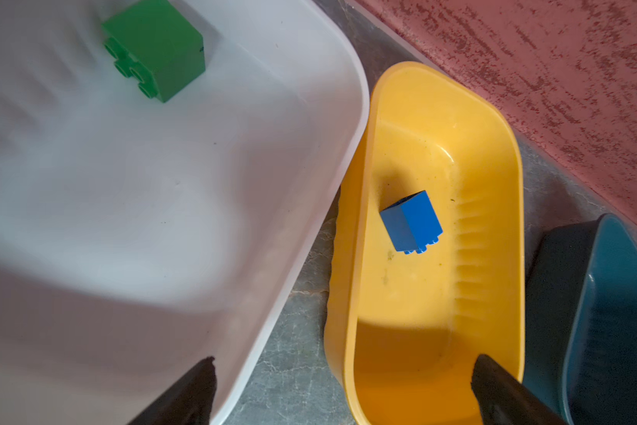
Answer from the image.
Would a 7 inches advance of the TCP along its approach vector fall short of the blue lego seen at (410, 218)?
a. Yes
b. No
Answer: b
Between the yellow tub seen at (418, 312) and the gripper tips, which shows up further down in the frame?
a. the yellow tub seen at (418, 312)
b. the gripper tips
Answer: b
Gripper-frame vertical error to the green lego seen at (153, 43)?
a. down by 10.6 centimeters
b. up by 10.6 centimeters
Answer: b
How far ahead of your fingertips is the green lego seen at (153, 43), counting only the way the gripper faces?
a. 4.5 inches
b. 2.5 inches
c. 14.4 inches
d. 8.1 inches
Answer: a
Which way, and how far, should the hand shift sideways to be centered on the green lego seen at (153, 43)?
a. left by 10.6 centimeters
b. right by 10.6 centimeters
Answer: a
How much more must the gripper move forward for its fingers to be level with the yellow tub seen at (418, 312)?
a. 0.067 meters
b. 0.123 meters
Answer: b
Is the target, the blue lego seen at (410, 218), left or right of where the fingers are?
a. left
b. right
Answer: b
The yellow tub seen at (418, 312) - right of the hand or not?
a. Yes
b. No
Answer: a
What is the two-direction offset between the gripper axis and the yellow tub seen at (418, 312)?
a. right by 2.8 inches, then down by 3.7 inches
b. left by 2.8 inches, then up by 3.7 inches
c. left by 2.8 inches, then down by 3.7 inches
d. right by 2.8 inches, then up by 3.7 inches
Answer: a
